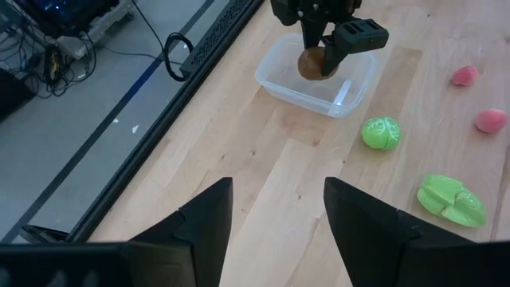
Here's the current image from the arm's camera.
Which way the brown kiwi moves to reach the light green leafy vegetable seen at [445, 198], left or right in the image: right.
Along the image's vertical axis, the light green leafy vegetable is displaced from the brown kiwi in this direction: down.
